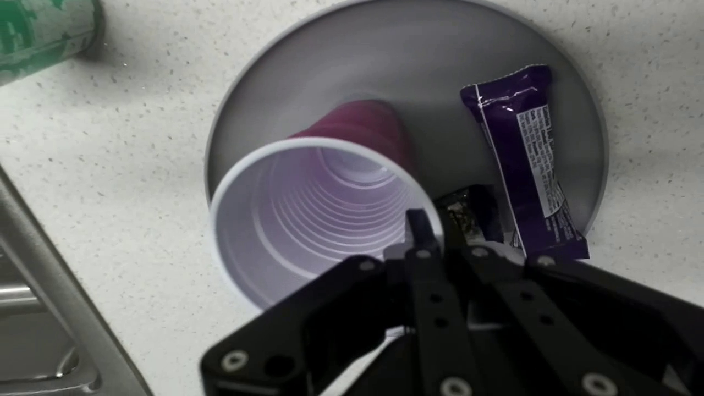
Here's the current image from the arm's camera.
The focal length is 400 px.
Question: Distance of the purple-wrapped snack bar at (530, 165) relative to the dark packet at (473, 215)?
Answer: Approx. 53 mm.

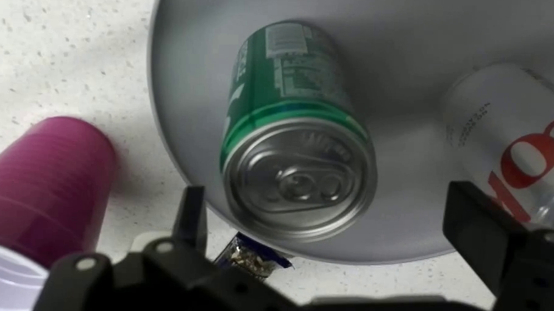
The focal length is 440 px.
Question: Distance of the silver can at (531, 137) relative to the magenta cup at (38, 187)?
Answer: Approx. 215 mm.

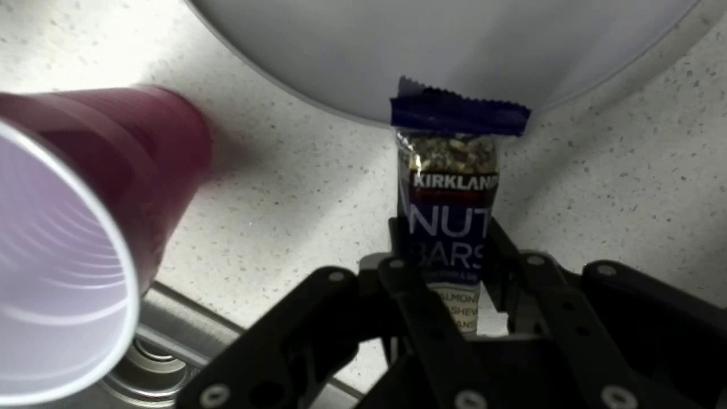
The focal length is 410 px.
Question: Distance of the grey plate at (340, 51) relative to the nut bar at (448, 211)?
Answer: Approx. 97 mm.

